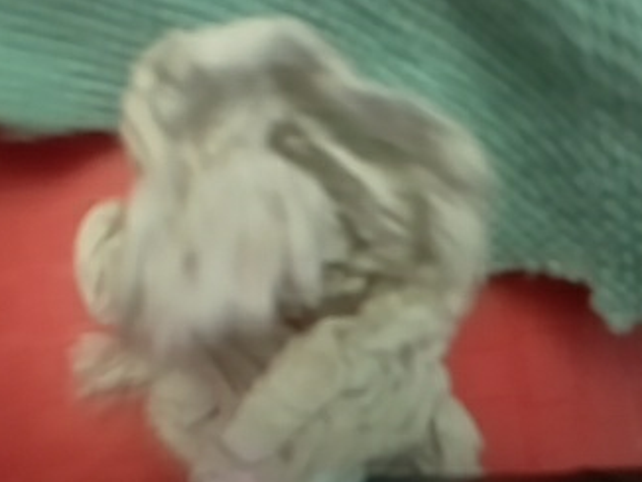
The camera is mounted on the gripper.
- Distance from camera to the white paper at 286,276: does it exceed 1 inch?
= Yes
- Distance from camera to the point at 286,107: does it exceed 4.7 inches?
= No
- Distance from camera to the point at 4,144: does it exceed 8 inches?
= No
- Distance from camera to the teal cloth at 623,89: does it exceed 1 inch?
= Yes
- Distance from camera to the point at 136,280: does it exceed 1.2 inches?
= Yes
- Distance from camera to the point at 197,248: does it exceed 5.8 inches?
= No
